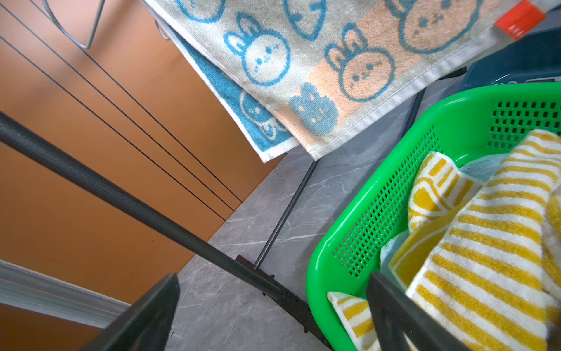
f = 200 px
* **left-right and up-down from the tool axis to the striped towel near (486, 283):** 15.7 cm right, 4.6 cm down
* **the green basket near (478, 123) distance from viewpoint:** 29.4 cm
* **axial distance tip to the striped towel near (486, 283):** 3.3 cm
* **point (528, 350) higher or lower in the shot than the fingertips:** lower
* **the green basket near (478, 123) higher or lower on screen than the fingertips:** higher
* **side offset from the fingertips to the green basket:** 30.5 cm right
